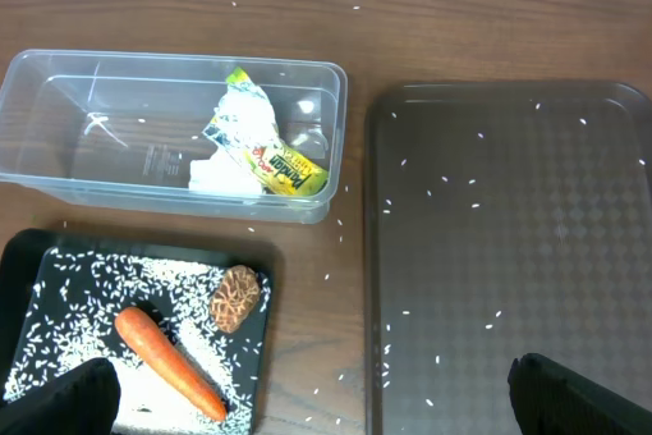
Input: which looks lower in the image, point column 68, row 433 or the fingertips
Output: Point column 68, row 433
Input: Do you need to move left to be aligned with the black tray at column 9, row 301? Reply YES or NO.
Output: YES
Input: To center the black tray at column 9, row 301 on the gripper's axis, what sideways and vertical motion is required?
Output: Left by 303mm, then down by 170mm
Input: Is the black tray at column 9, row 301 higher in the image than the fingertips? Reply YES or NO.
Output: YES
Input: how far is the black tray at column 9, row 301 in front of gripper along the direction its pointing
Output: About 263mm
